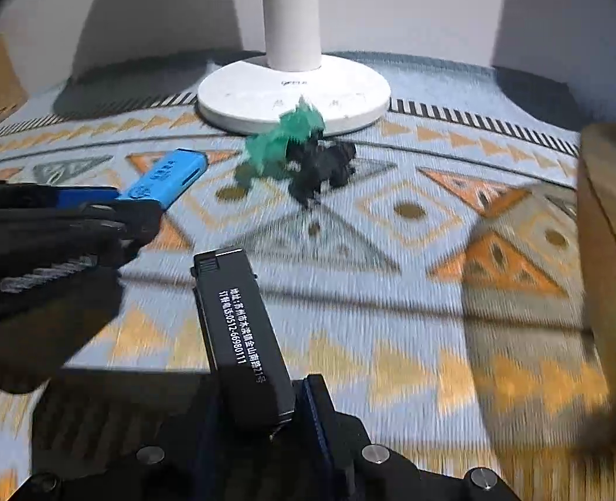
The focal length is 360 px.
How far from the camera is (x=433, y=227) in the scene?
0.613 feet

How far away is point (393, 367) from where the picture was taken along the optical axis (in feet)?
0.436

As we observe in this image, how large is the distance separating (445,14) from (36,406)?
0.443m

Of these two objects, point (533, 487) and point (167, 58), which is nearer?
point (533, 487)

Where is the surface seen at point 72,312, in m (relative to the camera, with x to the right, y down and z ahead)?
(-0.111, 0.028, 0.144)

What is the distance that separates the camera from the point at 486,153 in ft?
0.802

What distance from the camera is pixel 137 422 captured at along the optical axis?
0.112 metres

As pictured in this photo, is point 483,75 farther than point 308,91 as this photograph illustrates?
Yes

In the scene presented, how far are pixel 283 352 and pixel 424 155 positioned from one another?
6.71 inches

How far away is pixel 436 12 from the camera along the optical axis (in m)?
0.294

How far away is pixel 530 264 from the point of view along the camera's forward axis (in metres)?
0.173

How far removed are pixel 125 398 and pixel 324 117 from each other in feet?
0.664

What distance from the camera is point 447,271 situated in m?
0.166

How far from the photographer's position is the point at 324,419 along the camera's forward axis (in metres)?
0.088

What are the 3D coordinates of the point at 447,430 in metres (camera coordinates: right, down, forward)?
(0.054, 0.064, 0.115)

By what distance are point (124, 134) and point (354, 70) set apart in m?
0.205

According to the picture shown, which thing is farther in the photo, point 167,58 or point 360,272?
point 167,58

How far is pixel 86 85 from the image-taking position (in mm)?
357

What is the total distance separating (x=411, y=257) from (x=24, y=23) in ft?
1.739

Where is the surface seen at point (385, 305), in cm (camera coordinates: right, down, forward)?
(3.4, 2.3, 15.2)

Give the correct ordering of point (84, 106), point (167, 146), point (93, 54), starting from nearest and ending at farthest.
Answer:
point (167, 146), point (84, 106), point (93, 54)

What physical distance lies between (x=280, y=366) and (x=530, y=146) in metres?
0.284

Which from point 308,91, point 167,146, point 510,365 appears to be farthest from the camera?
point 308,91
